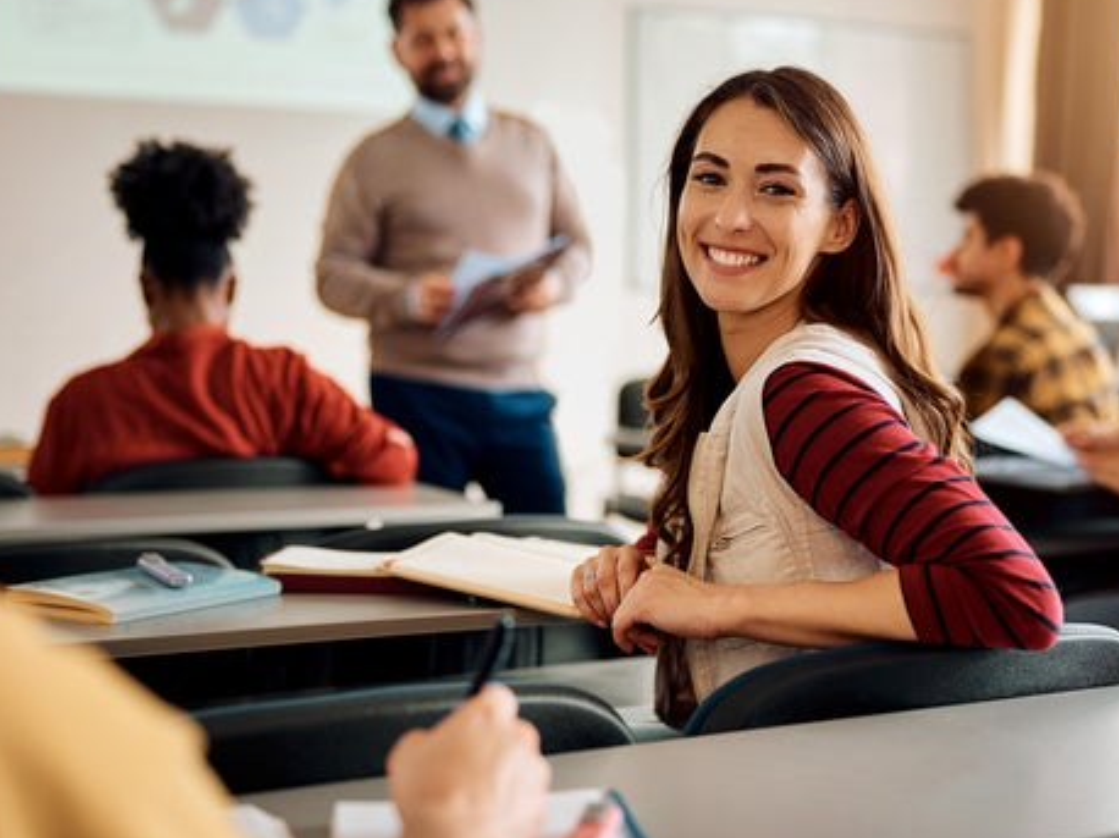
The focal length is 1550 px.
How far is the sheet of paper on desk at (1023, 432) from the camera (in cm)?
325.4
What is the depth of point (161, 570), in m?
1.897
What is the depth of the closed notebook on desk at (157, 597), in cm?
184.3
